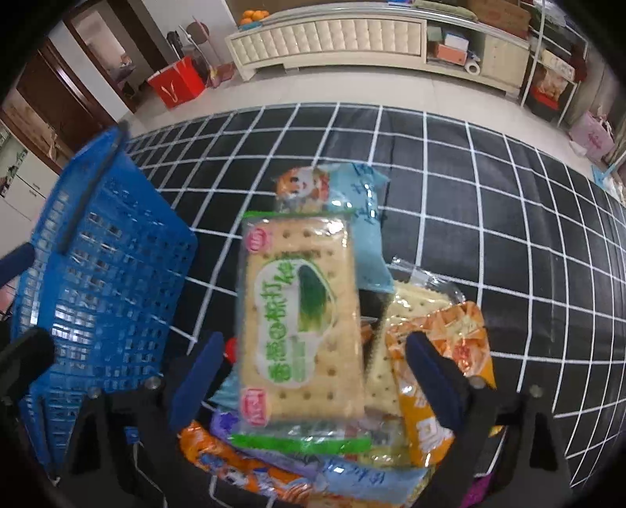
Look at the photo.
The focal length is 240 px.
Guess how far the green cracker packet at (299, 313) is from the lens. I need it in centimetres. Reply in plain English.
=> The range from the camera to the green cracker packet at (299, 313) is 11.1 cm.
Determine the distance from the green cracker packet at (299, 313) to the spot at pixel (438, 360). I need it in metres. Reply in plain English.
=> The 3D distance between the green cracker packet at (299, 313) and the spot at pixel (438, 360) comes to 0.065 m.
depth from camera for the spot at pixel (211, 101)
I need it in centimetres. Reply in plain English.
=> The camera is separated from the spot at pixel (211, 101) by 123.2 cm.
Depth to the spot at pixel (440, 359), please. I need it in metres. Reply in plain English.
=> The spot at pixel (440, 359) sits 0.078 m from the camera.
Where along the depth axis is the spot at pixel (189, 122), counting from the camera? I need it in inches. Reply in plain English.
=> Along the camera's viewing axis, the spot at pixel (189, 122) is 12.4 in out.
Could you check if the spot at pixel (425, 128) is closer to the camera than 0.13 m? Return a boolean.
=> False
